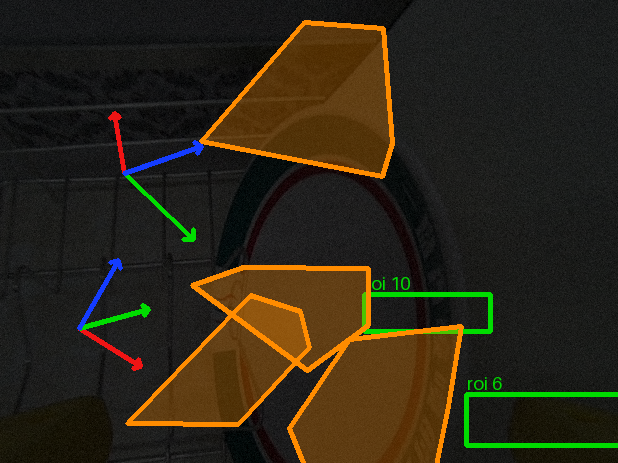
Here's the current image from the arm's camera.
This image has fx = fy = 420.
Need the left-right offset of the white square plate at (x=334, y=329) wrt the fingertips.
Right 0.011 m.
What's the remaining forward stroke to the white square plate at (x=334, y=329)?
~0.071 m.
